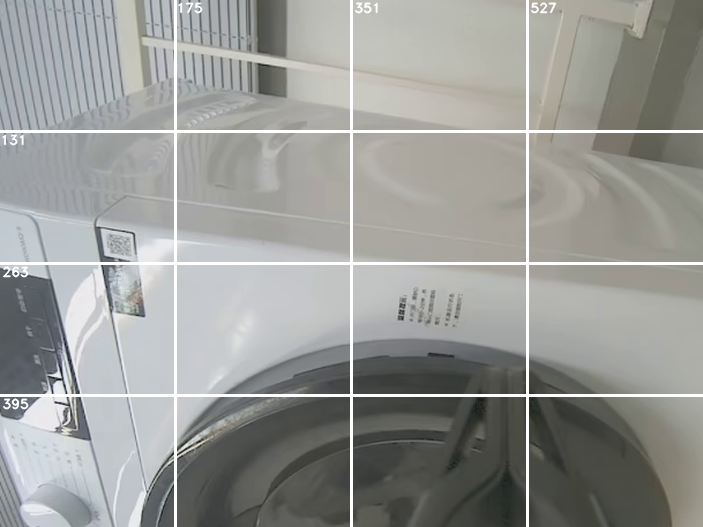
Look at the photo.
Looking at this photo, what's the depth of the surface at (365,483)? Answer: 0.51m
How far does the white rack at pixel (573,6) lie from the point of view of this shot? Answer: 1.14m
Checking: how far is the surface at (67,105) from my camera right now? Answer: 1.53m
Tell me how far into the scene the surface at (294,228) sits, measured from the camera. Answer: 0.43m
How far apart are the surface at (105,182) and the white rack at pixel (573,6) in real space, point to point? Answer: 1.02m
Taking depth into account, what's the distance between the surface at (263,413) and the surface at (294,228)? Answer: 0.13m
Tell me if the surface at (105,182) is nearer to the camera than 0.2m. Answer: No
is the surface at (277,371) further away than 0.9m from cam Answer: No
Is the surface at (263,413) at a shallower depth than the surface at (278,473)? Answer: Yes
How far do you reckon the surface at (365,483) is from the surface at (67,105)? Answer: 1.32m
